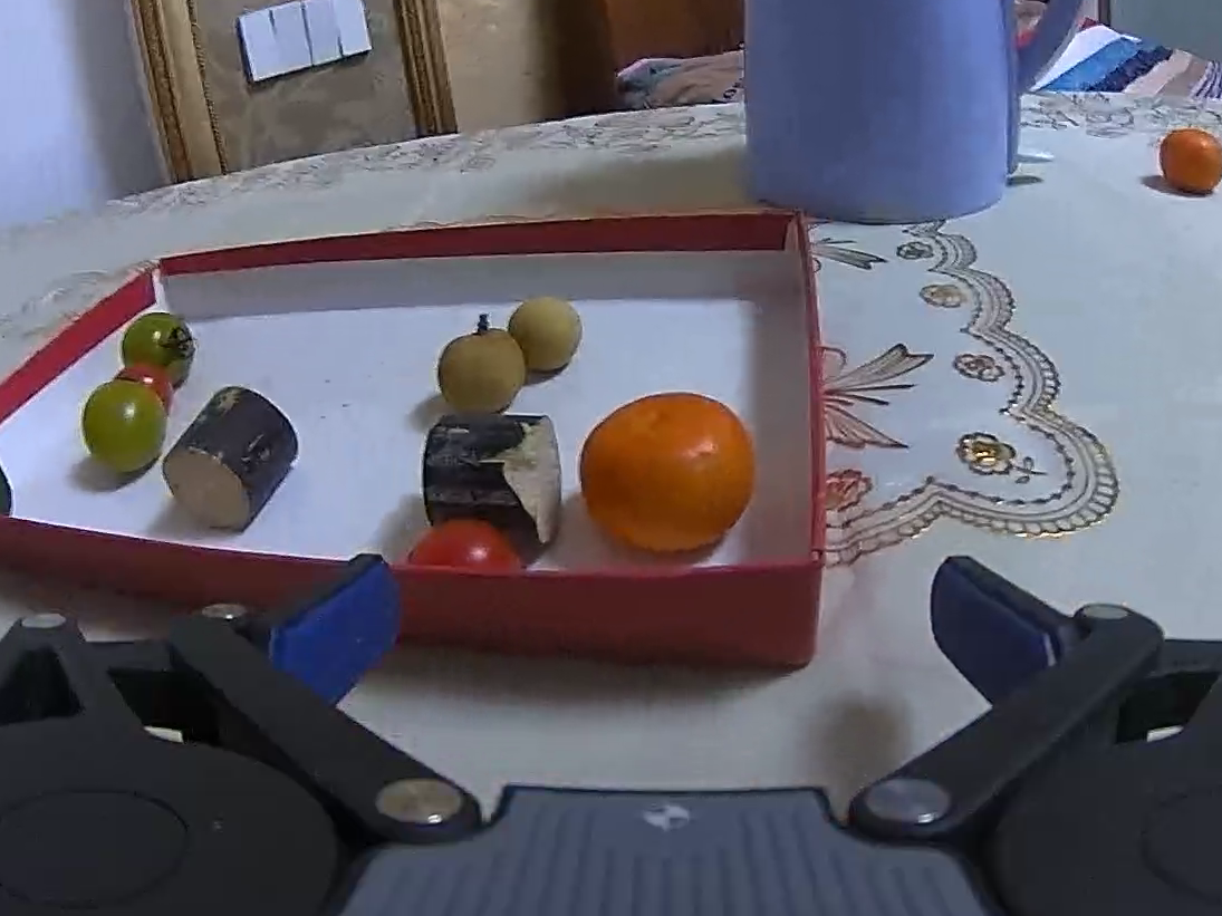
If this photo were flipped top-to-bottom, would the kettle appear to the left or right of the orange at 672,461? Right
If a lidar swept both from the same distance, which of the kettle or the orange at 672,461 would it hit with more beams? The kettle
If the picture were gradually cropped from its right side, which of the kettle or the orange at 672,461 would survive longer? The orange
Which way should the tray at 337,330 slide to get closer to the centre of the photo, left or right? Right
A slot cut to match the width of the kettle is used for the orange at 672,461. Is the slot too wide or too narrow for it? Too wide
